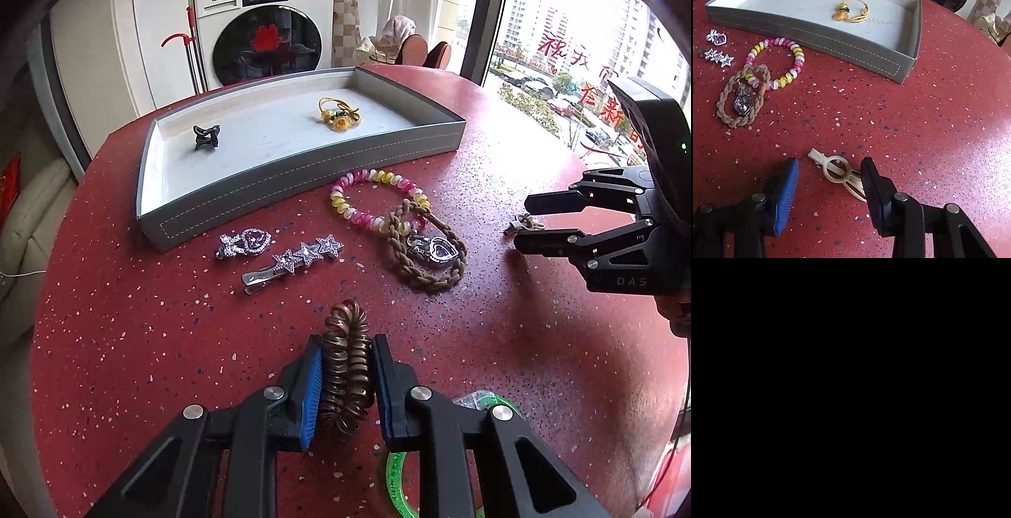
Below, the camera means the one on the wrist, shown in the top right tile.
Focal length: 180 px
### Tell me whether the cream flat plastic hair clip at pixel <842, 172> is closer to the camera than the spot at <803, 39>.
yes

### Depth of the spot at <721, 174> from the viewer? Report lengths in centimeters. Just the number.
11.0

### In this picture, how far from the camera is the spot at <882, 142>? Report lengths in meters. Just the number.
0.149

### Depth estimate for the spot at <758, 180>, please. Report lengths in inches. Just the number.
4.6

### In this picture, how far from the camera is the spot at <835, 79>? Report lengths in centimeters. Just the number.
16.7

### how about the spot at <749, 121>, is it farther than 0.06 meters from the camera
yes

